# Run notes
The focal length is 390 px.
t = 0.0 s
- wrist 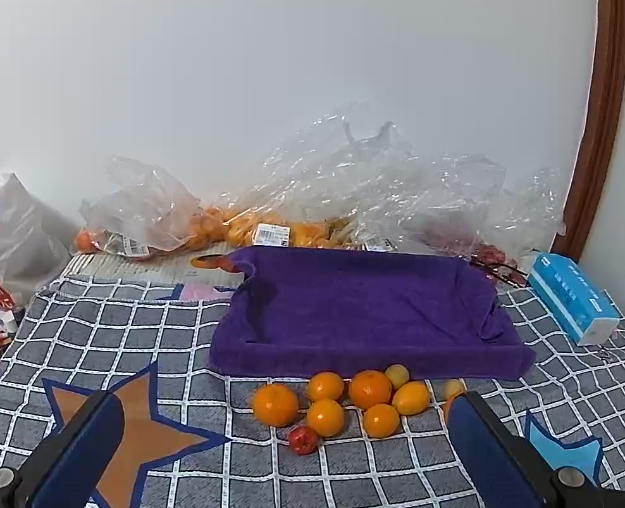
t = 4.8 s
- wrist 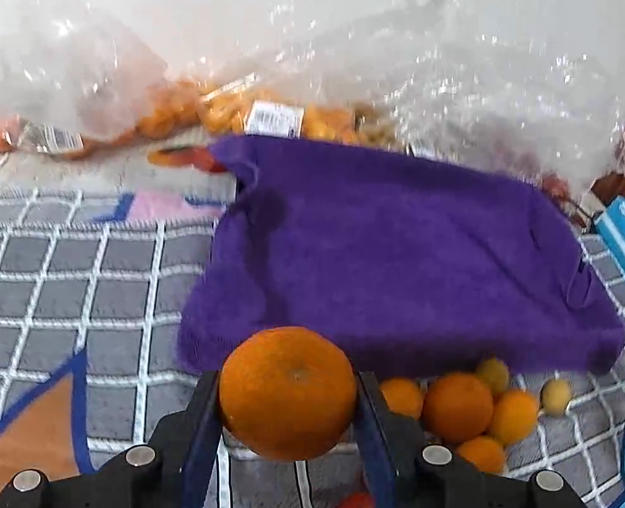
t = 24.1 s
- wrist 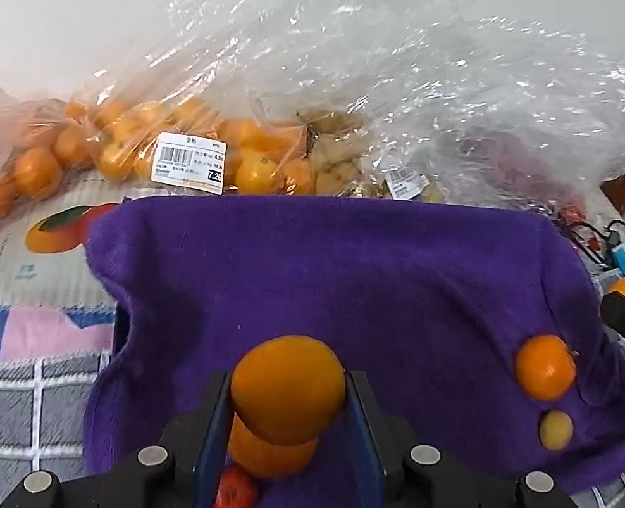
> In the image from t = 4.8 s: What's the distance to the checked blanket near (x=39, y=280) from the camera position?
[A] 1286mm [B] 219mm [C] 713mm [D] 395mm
[B]
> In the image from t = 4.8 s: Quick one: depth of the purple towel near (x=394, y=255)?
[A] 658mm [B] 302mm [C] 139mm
[B]
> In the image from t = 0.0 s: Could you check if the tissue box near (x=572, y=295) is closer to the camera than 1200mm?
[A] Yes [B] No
[A]
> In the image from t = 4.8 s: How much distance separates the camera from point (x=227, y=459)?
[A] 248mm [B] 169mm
[B]
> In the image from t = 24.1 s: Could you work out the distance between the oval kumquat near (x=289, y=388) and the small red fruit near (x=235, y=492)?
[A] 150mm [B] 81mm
[B]
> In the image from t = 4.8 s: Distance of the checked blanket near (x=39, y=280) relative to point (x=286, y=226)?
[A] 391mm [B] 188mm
[B]
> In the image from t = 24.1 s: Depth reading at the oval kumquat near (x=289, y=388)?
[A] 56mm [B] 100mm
[B]
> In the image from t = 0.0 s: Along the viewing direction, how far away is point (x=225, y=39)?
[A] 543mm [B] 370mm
[A]
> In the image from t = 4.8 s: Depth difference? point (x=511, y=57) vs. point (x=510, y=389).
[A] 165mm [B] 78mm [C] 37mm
[B]
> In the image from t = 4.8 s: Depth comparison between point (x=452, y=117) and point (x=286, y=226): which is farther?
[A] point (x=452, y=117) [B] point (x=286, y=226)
[A]
